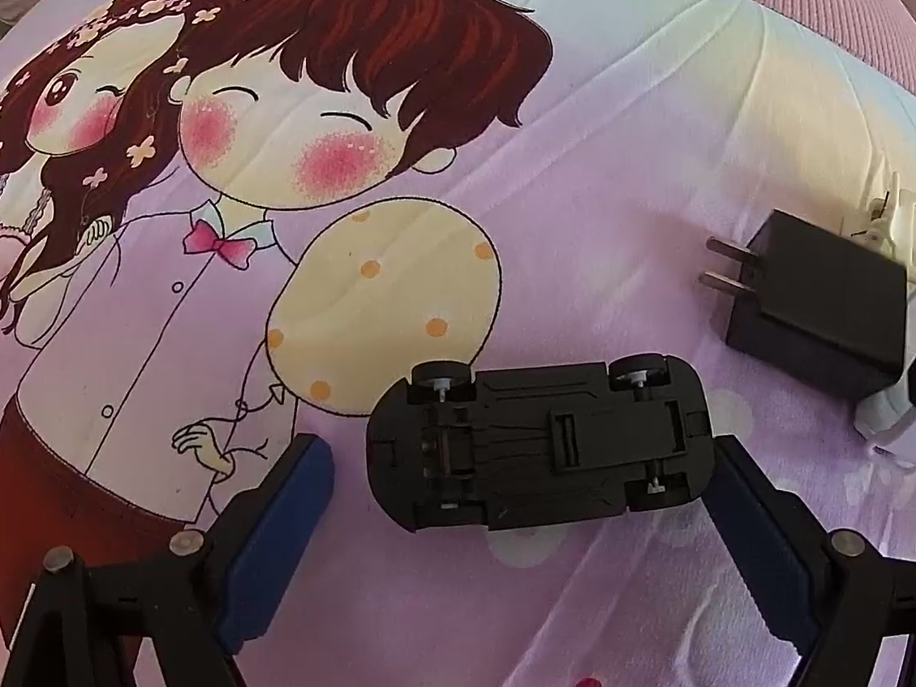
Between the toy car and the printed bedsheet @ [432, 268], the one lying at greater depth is the printed bedsheet.
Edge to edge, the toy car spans 0.03 m.
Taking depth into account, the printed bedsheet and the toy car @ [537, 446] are 0.06 m apart.
